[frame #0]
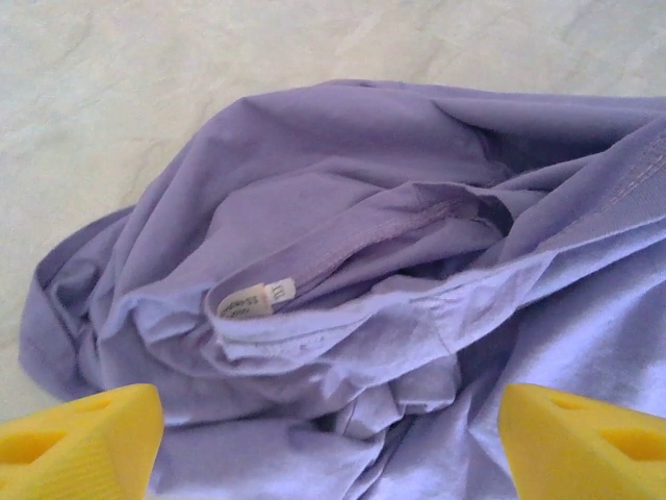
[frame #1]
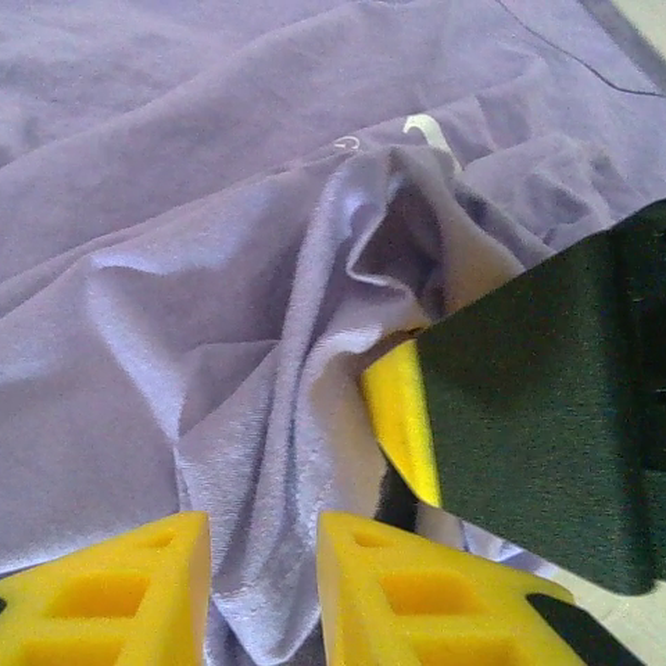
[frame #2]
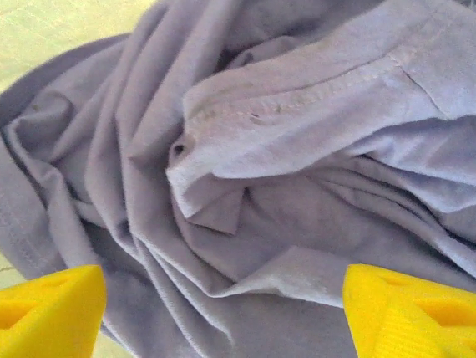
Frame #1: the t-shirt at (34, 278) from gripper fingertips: 0.10 m.
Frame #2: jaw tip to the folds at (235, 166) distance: 0.06 m.
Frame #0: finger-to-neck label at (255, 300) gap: 0.10 m.
